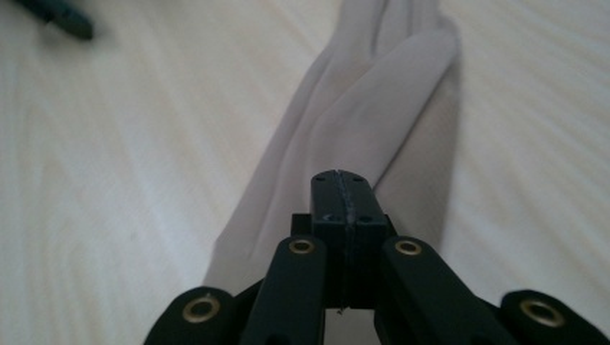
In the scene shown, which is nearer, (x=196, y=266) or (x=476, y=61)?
(x=196, y=266)

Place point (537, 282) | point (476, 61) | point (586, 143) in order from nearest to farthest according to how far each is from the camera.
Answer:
point (537, 282), point (586, 143), point (476, 61)

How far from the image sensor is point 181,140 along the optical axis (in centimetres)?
16.5

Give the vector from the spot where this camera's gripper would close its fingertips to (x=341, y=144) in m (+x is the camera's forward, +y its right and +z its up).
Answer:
(0.044, 0.010, 0.020)

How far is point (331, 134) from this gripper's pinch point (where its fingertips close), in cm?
5.4

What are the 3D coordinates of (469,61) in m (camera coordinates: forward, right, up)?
(0.175, 0.093, 0.063)

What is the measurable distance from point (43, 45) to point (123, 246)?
0.521ft

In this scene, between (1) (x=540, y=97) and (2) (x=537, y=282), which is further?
(1) (x=540, y=97)

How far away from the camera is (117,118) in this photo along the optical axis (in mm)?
174

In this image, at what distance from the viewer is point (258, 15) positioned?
19.9 cm

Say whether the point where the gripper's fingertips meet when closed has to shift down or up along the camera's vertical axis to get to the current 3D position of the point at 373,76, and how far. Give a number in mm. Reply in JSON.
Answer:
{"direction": "up", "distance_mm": 59}

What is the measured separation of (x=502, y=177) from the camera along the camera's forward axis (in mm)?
147

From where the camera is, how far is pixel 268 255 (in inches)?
4.89

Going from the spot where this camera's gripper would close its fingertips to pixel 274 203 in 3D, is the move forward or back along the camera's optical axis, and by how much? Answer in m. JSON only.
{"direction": "forward", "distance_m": 0.029}

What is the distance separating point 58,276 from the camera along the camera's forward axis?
13.9cm

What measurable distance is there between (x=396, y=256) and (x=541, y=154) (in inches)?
5.13

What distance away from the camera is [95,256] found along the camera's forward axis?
14.2cm

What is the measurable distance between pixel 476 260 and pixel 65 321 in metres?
0.176

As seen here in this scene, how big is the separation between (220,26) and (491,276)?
20.1cm

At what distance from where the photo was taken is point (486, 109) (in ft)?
0.532

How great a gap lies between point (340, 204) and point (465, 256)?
0.083 metres

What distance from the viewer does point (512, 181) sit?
14.6cm

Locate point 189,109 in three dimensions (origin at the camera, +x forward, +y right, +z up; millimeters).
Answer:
(172, -64, 34)

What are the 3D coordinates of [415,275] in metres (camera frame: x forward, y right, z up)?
(0.061, 0.022, -0.020)

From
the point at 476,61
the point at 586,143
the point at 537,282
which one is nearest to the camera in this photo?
the point at 537,282

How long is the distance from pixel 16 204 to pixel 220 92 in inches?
4.59
